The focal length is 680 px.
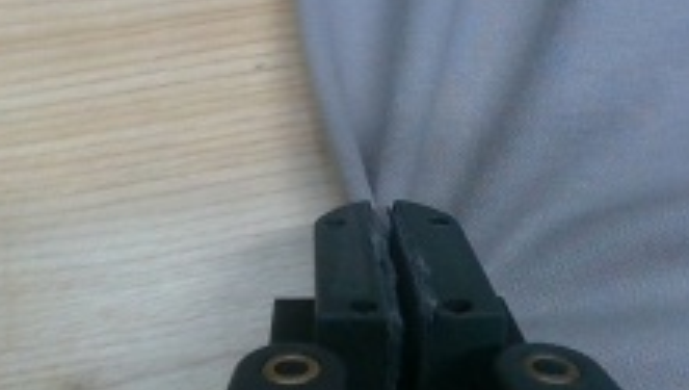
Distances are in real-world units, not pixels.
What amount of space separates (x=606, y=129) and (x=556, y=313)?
0.129 ft

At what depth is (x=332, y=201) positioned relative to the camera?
0.115m

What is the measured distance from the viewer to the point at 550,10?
140 millimetres

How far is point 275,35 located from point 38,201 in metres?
0.058

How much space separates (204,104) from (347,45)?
0.030 meters

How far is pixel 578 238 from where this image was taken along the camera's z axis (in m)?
0.107

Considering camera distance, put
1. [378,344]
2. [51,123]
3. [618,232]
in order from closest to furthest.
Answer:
1. [378,344]
2. [618,232]
3. [51,123]

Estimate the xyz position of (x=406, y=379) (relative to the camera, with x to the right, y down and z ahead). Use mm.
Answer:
(8, 23, 83)

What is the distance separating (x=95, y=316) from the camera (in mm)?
114

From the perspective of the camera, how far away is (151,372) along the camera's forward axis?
11.0 centimetres

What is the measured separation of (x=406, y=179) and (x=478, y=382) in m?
0.043

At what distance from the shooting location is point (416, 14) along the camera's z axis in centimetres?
13.8

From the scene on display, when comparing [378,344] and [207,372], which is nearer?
[378,344]

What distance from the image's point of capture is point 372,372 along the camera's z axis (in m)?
0.078

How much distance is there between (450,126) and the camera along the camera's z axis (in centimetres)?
12.0

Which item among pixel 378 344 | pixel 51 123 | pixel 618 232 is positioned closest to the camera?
pixel 378 344

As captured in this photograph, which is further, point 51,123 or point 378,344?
point 51,123

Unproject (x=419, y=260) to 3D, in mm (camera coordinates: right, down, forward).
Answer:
(10, 9, 88)

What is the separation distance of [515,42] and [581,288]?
54mm

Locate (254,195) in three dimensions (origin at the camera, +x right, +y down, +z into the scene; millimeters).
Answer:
(-17, 0, 125)

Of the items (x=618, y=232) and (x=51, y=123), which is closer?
(x=618, y=232)

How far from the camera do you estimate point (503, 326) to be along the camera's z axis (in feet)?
0.253
